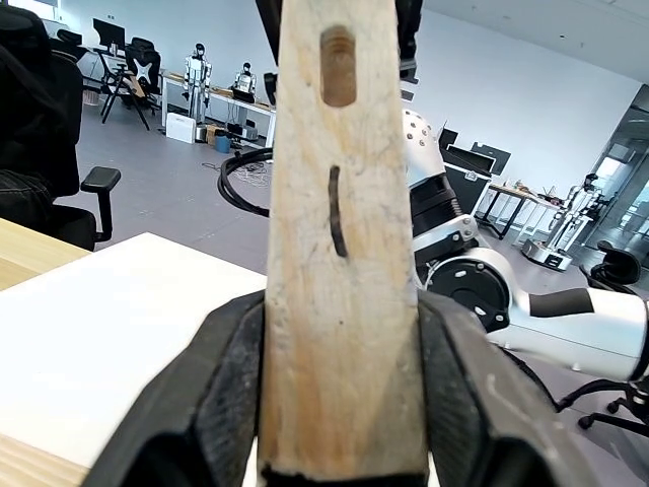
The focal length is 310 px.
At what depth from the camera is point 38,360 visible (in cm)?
35.6

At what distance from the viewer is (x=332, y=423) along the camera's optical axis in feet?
0.240

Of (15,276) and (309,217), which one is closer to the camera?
(309,217)

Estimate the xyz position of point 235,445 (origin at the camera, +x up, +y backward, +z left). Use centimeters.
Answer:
(-3.7, -6.3, 2.0)

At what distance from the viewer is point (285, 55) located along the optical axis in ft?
0.293

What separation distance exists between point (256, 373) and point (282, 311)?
16mm

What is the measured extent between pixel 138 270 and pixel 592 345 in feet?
2.101

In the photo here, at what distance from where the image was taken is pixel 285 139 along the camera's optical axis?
0.281 feet

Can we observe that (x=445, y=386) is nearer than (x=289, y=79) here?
Yes

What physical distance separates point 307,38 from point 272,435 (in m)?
0.107

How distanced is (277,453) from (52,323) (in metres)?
0.490

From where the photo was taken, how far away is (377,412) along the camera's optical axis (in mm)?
74

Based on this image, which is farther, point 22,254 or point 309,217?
point 22,254

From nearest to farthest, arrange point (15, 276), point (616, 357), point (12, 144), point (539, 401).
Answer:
point (539, 401) < point (616, 357) < point (15, 276) < point (12, 144)

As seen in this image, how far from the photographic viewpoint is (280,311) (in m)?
0.077

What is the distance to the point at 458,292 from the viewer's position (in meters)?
0.285

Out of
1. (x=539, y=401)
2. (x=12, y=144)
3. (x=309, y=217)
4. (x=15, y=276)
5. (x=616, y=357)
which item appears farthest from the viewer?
(x=12, y=144)

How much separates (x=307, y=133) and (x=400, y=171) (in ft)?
0.092

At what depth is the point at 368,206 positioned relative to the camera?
0.083m

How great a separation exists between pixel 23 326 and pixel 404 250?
1.710 feet

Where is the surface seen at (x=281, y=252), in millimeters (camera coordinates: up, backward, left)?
(4, -81, 14)

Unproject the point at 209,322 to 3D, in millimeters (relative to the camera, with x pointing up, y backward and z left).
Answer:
(-13, -71, 29)

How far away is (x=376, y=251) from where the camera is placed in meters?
0.081
